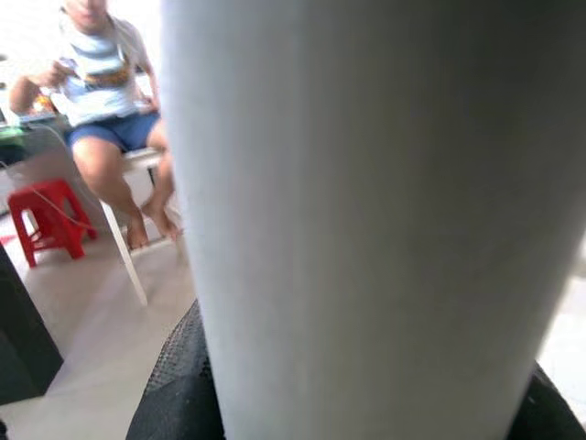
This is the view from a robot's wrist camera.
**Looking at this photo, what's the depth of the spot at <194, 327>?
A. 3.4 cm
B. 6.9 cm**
B

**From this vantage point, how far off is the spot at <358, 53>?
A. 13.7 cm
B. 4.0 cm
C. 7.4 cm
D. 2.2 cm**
B

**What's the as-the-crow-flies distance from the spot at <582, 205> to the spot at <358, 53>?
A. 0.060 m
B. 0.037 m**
B

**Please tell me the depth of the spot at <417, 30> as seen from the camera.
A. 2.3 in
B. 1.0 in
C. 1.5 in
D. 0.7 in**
C

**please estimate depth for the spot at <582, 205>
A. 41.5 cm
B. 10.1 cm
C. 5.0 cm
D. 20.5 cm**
C

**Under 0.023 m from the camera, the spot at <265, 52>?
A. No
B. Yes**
A

